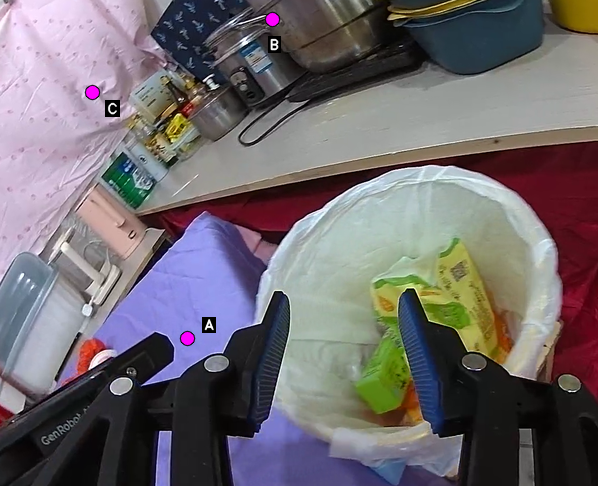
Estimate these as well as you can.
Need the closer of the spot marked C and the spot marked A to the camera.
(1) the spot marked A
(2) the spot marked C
1
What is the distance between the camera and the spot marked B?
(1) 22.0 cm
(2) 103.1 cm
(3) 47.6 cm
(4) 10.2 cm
3
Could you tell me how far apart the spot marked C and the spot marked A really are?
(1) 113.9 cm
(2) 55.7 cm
1
